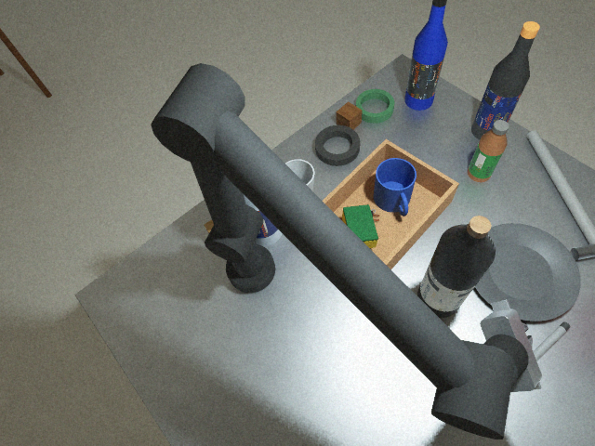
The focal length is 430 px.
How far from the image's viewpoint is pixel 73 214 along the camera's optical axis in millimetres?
1839

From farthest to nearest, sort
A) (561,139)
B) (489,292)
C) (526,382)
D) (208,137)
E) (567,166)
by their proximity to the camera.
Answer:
(561,139) → (567,166) → (489,292) → (526,382) → (208,137)

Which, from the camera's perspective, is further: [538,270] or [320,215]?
[538,270]

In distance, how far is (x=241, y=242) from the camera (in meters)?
0.77

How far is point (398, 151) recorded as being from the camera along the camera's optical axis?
39.84 inches

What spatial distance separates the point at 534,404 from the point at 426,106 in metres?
0.74

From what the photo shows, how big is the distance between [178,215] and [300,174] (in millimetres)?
930

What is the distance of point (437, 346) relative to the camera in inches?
19.45

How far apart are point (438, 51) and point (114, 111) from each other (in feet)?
5.47

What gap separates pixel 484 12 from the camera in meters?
2.24

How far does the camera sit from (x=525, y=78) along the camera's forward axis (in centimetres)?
92.5

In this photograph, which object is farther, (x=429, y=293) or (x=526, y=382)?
(x=429, y=293)

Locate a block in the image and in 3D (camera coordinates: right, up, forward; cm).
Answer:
[349, 116], at (13.2, 27.3, 110.9)

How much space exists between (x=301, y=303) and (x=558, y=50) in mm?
1950

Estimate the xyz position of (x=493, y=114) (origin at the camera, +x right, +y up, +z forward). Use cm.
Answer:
(45.8, 25.3, 101.2)

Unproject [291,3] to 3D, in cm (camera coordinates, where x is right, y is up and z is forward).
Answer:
(-3.4, 123.1, 242.3)

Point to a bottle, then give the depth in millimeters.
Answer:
(427,59), 1019 millimeters

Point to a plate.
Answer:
[530, 272]

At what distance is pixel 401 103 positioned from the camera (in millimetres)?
1179

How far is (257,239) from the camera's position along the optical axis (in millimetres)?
972
